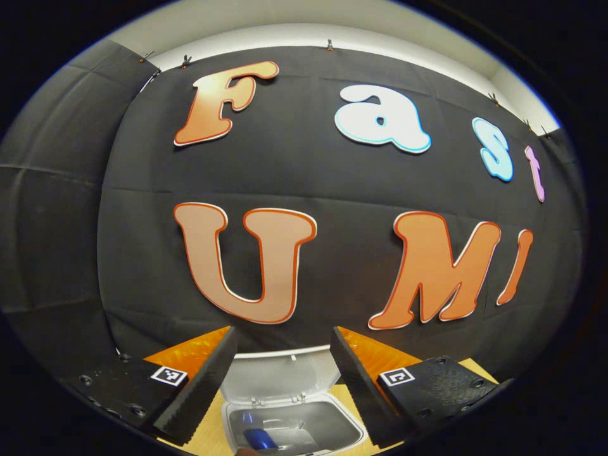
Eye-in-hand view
If I'm looking through this camera, how far away is pixel <178, 317>? 17.2 inches
what is distance between pixel <266, 277> and pixel <337, 220> 7.6 inches
From this vantage point, how far off is pixel <223, 87>? 16.0 inches
What's the camera depth reading for pixel <266, 277>? 15.5 inches
What's the z-distance of pixel <126, 141> from the camera? 15.1 inches
